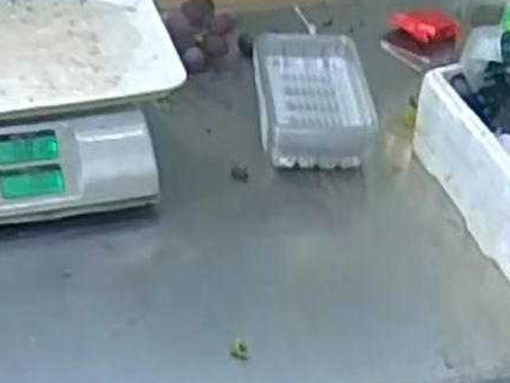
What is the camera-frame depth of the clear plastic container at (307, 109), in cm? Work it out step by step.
Edges: (314, 34), (314, 168)
True size across the view ≈ 15.2 cm
Size in the image = 168 - 34 = 134 px
Focal length ≈ 890 px
Distance from the camera = focal length * true size / size in the image = 890 * 15.2 / 134 = 101.0 cm
